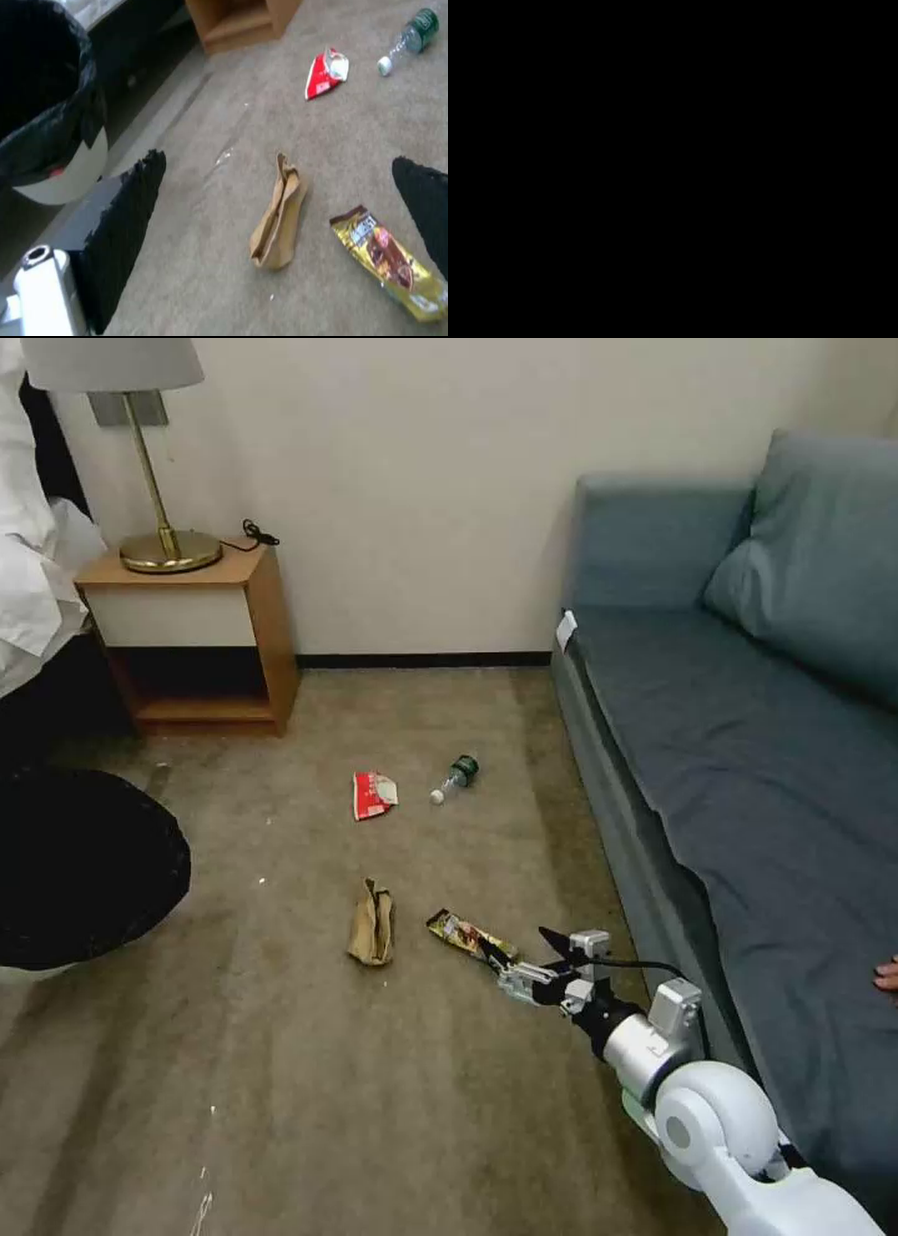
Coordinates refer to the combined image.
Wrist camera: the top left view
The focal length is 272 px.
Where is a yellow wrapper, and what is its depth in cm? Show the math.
Location: (392, 259)
Edges: (378, 279), (407, 249)
Size in the image = sqrt((407 - 378)^2 + (279 - 249)^2) = 42 px
Actual size: about 6.1 cm
Distance from the camera = focal length * actual size / size in the image = 272 * 6.1 / 42 = 39.5 cm
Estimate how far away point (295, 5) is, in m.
1.18
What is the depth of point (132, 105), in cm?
133.7
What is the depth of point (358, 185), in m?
0.52
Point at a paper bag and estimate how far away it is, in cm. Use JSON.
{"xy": [279, 220], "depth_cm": 46.9}
